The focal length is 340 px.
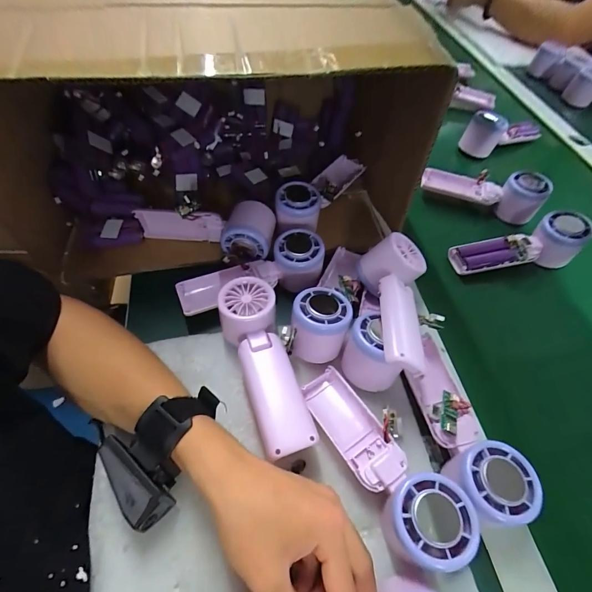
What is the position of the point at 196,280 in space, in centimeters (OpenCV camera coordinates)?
(-10.9, -1.7, 37.2)

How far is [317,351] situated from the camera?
12.56 inches

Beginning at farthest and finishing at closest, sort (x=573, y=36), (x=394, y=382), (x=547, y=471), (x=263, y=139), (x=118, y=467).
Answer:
(x=573, y=36)
(x=547, y=471)
(x=263, y=139)
(x=394, y=382)
(x=118, y=467)

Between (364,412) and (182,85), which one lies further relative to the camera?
(182,85)

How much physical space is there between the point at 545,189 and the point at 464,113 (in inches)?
10.29

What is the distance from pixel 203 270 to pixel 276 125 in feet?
0.901

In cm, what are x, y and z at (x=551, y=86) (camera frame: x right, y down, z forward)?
(57.6, -47.1, 76.2)

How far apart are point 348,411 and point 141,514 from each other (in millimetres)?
180

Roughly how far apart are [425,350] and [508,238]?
8.50 inches

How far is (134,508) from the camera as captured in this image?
0.236 meters

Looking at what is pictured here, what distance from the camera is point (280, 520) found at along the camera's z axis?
0.690 ft

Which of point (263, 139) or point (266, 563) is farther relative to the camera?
point (263, 139)

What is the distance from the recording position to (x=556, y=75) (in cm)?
75.1

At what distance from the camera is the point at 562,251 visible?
42.5 cm

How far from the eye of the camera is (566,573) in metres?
0.629

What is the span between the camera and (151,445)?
25.3 cm

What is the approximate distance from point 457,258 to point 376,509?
313 millimetres

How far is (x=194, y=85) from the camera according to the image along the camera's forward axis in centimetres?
45.4

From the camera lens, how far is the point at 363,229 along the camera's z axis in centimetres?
51.2

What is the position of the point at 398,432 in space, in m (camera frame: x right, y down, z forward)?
(0.091, 0.120, 0.298)

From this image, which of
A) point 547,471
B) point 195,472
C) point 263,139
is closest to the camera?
point 195,472

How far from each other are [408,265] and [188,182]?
302 mm

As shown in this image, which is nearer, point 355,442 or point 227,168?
point 355,442
